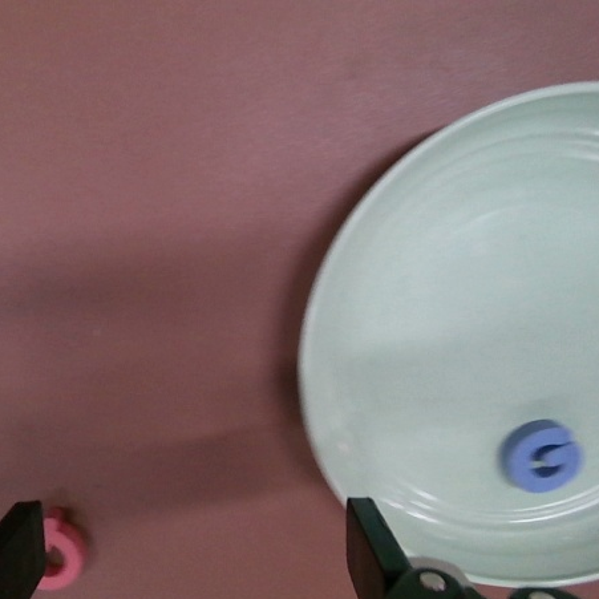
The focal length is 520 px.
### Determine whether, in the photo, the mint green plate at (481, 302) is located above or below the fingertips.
above

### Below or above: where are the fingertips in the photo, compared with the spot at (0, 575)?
above

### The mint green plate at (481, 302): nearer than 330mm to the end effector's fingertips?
yes

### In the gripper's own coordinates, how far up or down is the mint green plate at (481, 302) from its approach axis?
61mm up

